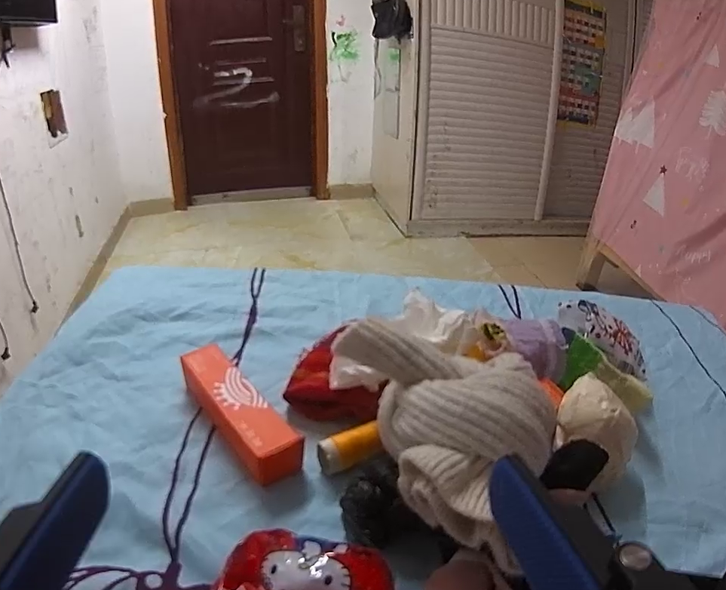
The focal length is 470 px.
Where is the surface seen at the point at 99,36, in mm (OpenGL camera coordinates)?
(-1282, 1377, -1837)

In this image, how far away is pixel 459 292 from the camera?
1.217ft

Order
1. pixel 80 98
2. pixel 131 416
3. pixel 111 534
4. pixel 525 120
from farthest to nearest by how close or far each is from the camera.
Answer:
pixel 525 120, pixel 80 98, pixel 131 416, pixel 111 534

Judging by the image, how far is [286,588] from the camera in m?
0.137

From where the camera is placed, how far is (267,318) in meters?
0.325

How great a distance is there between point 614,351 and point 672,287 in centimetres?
153.0

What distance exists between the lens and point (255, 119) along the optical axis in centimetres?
244.1

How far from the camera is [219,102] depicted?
2338 mm

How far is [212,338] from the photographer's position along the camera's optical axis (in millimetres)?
301

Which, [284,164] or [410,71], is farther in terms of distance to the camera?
[284,164]

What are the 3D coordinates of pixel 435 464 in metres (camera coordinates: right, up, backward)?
(0.026, -0.056, -0.149)

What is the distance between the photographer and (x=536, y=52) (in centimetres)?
194.2

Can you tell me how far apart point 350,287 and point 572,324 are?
173 mm

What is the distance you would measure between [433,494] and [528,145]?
236.6 centimetres

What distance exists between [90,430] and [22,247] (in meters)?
1.302

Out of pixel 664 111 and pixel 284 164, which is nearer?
pixel 664 111

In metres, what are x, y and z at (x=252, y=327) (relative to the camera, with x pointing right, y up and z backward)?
(-0.076, -0.022, -0.316)

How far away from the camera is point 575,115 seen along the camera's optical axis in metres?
2.200

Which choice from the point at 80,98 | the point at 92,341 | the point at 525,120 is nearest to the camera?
the point at 92,341

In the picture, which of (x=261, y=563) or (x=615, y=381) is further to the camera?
(x=615, y=381)

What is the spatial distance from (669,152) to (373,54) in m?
1.626

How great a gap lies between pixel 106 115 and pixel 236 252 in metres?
1.073

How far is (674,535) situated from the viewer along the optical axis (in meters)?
0.182
